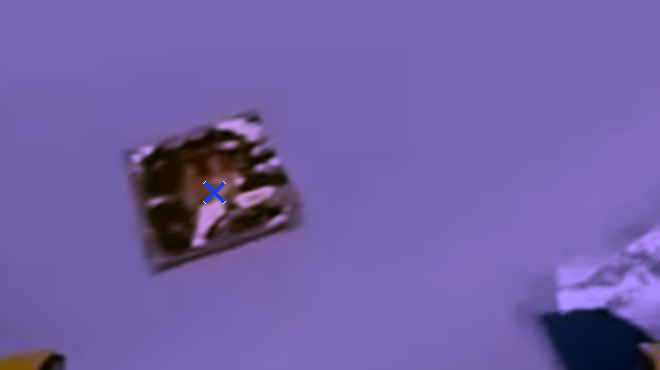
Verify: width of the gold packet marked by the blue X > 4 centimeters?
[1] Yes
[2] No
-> [1] Yes
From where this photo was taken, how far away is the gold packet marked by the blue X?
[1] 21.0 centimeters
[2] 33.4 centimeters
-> [1] 21.0 centimeters
